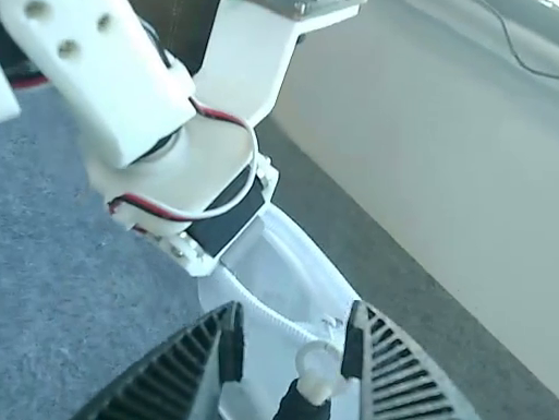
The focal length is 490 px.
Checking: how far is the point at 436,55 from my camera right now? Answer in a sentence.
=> Looking through the camera, the point at 436,55 is about 50.6 cm away.
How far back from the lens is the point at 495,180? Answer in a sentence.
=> From the viewpoint of this photo, the point at 495,180 is 48.2 cm away.
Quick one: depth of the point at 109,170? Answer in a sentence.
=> The z-distance from the camera to the point at 109,170 is 15.5 cm.
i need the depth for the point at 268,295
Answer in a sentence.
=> The depth at the point at 268,295 is 20.2 cm.
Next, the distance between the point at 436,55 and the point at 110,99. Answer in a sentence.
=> Going straight from the point at 436,55 to the point at 110,99 covers 45.1 cm.
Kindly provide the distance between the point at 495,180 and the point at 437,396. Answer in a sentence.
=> Between the point at 495,180 and the point at 437,396, the distance is 43.6 cm.
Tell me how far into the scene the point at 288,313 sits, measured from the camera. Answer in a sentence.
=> In this image, the depth of the point at 288,313 is roughly 19.6 cm.
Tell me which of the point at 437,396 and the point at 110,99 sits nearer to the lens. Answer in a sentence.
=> Checking the point at 437,396 against the point at 110,99, the one with less depth is the point at 437,396.
